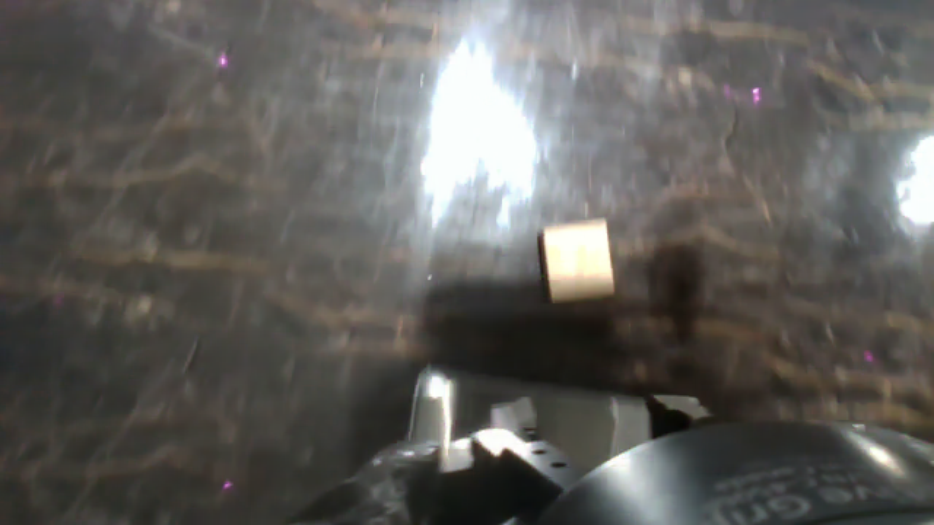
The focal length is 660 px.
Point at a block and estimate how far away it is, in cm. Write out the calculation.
Pixel: (578, 261)
Edges: (572, 221), (581, 300)
Apparent size = √((581 - 572)² + (300 - 221)²) = 80 px
Physical size ≈ 3.8 cm
Depth = focal length × physical size / apparent size = 660 × 3.8 / 80 = 31.4 cm
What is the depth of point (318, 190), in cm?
33.6
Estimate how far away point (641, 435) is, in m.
0.34
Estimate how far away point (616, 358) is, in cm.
34.4
